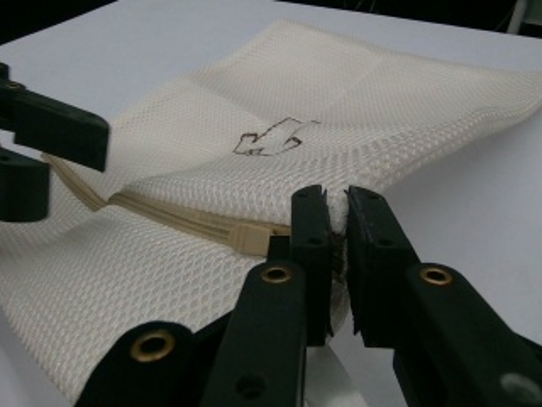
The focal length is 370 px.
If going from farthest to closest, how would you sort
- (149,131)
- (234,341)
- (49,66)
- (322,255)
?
(49,66)
(149,131)
(322,255)
(234,341)

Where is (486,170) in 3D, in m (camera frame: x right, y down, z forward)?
(0.145, -0.022, 0.235)

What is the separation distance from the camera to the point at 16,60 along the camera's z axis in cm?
46.5

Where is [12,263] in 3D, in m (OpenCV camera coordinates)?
(-0.122, 0.029, 0.185)

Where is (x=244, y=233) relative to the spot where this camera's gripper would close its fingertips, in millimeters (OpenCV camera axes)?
(-27, 4, 17)

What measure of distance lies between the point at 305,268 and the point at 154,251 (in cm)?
10.4

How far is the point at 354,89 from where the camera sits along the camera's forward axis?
32.1 centimetres

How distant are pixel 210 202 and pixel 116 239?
2.25 inches

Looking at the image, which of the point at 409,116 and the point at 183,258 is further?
the point at 409,116

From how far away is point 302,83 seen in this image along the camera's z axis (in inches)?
13.39

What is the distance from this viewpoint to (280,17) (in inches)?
18.40

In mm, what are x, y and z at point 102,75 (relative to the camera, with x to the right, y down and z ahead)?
(-180, -138, 410)

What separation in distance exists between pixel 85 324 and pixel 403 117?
252 mm

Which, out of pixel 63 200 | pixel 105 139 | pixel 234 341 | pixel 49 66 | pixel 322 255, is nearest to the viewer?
pixel 234 341

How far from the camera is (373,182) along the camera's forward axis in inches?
4.96

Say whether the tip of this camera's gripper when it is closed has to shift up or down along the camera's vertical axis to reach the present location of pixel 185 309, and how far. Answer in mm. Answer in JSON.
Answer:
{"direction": "down", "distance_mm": 26}

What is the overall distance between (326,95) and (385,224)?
25.9 centimetres

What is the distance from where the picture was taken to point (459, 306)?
0.058 m

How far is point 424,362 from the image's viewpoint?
63mm

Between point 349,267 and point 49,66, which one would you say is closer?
point 349,267

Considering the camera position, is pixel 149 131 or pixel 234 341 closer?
pixel 234 341

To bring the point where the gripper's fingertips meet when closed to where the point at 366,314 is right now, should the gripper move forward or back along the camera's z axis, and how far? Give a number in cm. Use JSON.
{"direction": "back", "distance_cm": 3.4}

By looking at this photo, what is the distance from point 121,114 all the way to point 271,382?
338mm

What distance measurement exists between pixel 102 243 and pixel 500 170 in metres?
0.242

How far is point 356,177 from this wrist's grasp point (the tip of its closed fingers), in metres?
0.022

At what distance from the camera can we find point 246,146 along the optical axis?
0.917 ft

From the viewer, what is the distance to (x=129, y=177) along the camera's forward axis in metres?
0.272
